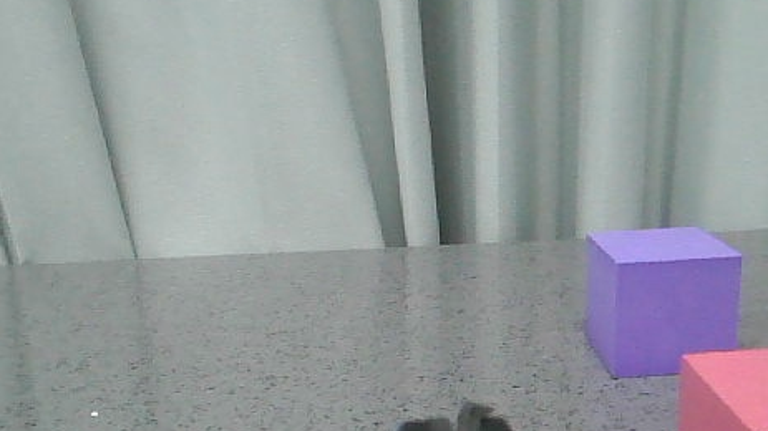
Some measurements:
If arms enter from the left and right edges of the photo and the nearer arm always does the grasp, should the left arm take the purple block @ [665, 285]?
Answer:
no
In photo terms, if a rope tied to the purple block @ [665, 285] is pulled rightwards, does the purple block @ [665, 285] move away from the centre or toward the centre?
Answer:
away from the centre
